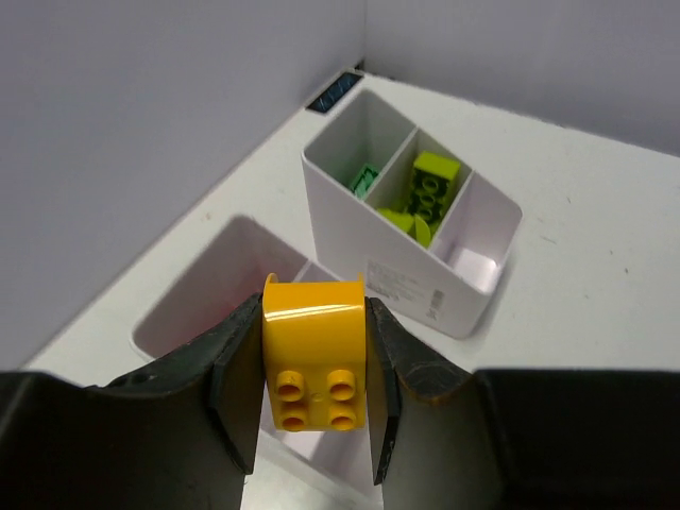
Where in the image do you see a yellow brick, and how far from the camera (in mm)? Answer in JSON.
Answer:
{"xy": [315, 336], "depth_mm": 127}

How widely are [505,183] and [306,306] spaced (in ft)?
1.249

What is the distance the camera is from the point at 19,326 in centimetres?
31.7

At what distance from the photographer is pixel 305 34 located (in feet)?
1.602

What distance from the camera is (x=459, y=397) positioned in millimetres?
41

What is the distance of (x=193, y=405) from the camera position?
2.71 inches

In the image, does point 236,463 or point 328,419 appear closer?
point 236,463

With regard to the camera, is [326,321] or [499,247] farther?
[499,247]

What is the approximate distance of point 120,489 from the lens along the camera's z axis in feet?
0.172

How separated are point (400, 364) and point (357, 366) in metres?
0.047

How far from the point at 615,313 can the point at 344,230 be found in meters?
0.240

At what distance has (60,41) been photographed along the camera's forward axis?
10.48 inches

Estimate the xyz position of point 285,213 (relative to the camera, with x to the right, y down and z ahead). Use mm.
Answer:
(-48, -47, 428)

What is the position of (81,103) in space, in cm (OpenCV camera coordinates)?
(-17.8, -11.1, 29.3)

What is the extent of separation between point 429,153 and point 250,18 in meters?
0.231

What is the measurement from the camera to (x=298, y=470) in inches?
10.23

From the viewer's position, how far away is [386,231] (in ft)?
0.919

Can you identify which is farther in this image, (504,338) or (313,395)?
(504,338)
